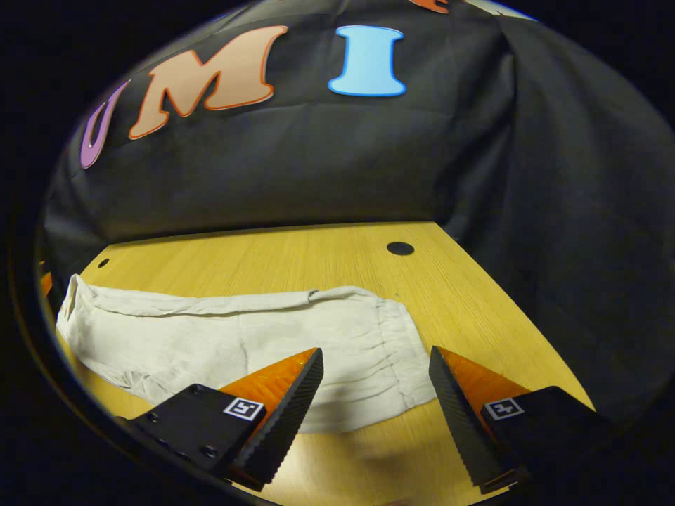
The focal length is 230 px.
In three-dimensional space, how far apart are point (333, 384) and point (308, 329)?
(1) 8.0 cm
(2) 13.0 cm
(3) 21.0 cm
(1) 8.0 cm
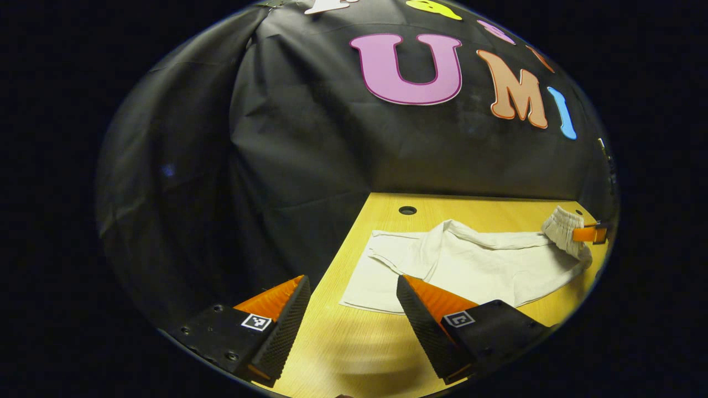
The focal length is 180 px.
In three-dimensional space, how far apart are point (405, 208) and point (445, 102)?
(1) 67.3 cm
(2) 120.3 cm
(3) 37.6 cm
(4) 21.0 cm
(3) 37.6 cm
